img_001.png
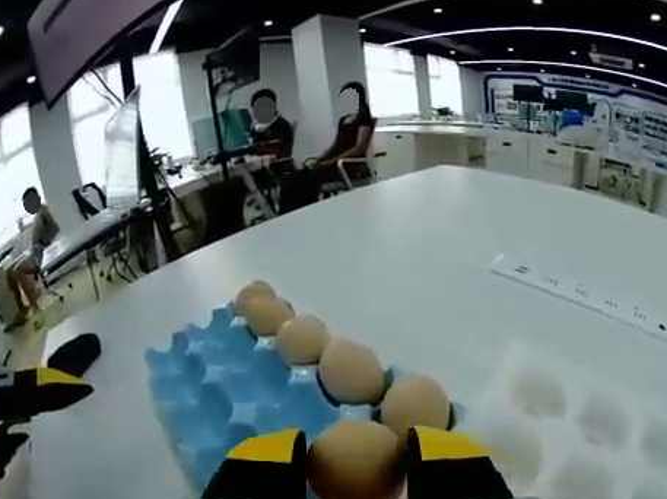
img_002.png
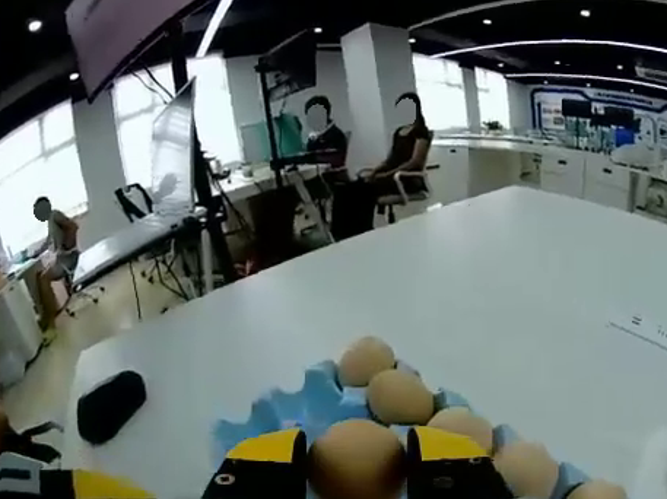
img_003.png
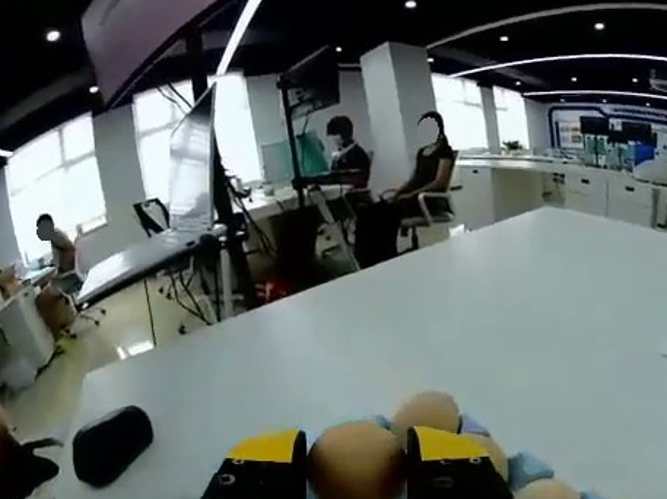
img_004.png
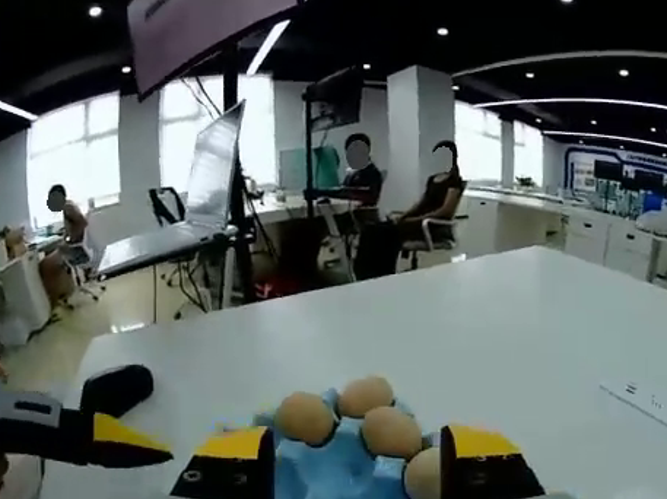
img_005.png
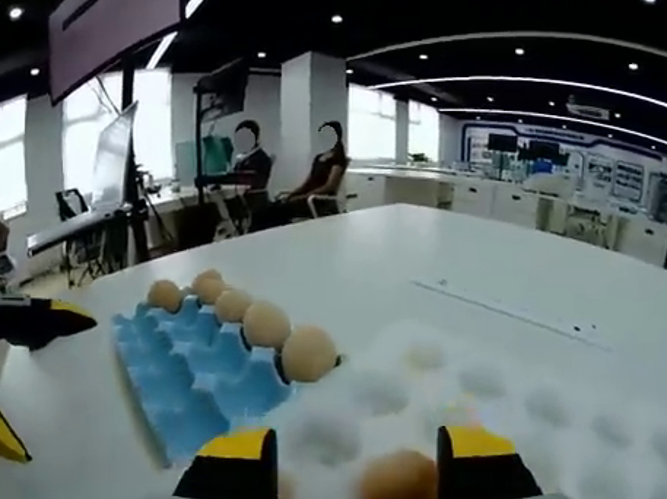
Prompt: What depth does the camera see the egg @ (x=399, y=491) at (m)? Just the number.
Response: 0.10

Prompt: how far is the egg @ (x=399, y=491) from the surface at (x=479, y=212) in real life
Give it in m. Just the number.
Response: 2.76

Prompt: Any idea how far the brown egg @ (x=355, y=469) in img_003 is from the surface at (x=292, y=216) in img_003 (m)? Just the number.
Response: 2.22

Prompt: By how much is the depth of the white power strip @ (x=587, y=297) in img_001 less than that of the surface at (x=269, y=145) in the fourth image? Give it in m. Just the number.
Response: 4.16

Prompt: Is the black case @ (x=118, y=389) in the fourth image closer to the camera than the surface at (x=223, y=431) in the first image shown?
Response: No.

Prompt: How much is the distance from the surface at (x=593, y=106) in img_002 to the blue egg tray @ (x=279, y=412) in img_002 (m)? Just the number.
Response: 6.01

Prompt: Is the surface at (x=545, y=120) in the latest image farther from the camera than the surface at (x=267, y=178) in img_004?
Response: Yes.

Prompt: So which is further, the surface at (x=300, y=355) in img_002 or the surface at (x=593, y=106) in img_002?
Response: surface at (x=593, y=106) in img_002

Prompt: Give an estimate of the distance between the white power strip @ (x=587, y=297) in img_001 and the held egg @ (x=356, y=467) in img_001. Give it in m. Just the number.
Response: 0.34

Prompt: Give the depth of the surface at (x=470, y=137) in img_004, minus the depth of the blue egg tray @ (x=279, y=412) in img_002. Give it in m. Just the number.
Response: 5.08

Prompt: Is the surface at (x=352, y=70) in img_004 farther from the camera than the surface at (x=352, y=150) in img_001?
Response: No.

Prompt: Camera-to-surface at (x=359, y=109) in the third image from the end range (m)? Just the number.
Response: 4.81

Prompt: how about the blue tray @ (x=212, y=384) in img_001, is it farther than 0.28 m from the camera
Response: No.

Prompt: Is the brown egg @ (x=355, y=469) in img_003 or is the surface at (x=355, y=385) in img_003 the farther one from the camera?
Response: surface at (x=355, y=385) in img_003

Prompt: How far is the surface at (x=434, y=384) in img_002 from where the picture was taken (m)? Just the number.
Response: 0.23

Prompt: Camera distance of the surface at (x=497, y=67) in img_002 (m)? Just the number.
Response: 5.43

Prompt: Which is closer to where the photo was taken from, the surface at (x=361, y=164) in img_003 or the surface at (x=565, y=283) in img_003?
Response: surface at (x=565, y=283) in img_003

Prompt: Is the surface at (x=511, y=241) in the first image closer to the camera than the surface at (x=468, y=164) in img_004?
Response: Yes.

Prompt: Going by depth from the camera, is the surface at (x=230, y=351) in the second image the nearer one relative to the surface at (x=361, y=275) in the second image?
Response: Yes.

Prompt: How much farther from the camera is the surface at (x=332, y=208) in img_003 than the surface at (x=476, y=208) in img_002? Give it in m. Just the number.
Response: 1.55

